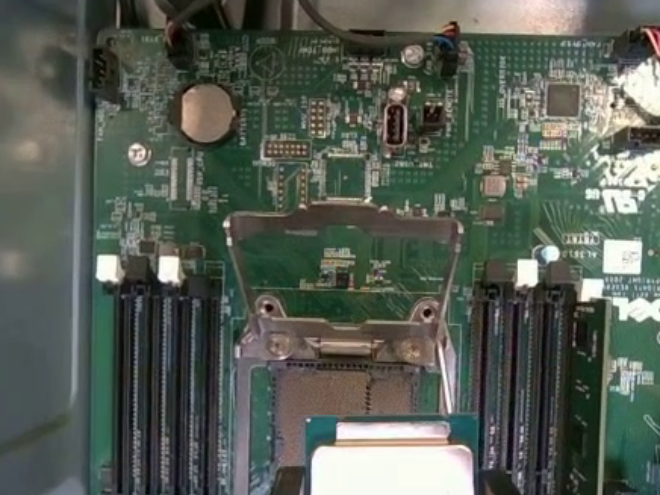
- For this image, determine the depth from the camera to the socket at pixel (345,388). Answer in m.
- approximately 0.202 m
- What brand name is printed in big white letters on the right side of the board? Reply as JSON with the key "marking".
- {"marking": "DELL"}
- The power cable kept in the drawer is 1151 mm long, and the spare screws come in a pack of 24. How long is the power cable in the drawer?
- 1151 mm
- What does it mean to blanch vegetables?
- Boil briefly, then cool in ice water
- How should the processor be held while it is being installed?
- By its edges, without touching the contacts
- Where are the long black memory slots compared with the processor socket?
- The memory slots are on both the left and right sides of the processor socket.
